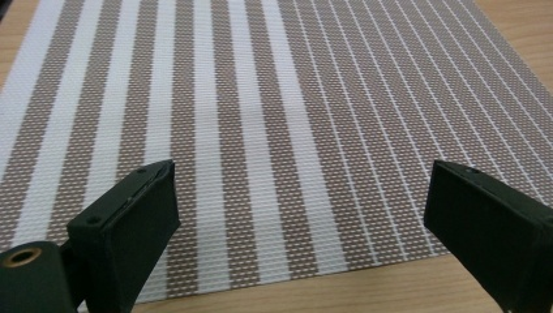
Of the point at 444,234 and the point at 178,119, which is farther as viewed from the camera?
the point at 178,119

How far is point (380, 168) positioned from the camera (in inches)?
5.28

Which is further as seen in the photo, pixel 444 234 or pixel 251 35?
pixel 251 35

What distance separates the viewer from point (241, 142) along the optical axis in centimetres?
13.6

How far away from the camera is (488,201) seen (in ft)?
0.225

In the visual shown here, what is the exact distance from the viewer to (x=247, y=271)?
0.352 ft

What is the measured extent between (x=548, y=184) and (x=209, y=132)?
6.55 inches

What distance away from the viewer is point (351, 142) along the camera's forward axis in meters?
0.141

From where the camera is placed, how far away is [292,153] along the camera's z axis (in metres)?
0.135

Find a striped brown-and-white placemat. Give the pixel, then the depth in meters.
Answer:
[261, 98], 0.150 meters

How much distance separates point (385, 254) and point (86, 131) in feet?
0.476

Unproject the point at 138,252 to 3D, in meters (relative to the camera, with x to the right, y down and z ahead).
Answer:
(-0.034, 0.024, 0.070)

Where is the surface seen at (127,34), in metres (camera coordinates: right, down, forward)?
(-0.089, -0.073, 0.168)

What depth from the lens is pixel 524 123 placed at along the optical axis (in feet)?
0.511

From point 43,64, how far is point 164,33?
0.217 ft

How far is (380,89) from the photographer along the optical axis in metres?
0.160

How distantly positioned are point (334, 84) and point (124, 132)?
0.112 meters

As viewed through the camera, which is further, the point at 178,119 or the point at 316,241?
the point at 178,119
